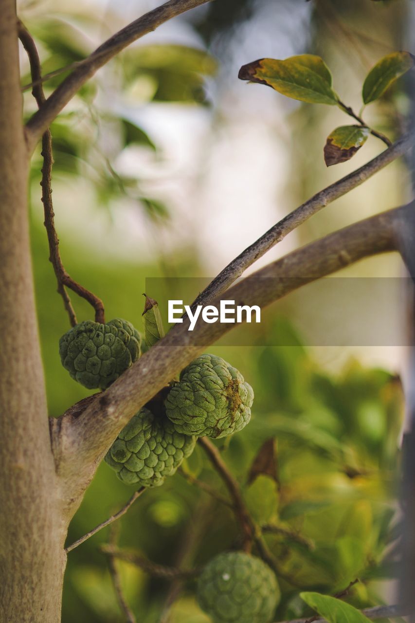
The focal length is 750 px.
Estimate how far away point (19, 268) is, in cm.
44.8
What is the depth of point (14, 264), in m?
0.446
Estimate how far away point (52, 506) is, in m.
0.483
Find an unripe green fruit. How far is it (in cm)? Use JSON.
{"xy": [148, 449], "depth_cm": 56.1}
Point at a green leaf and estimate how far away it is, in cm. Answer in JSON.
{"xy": [293, 78], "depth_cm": 57.5}
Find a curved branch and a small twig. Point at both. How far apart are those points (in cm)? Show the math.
Curved branch: at (186, 343), depth ≈ 47.2 cm
Small twig: at (47, 194), depth ≈ 53.3 cm
Offset across the image ≈ 14.4 cm
Depth offset = 53.3 − 47.2 = 6.1 cm
Distance = √(offset across the image² + depth offset²) = √(14.4² + 6.1²) = 15.6 cm
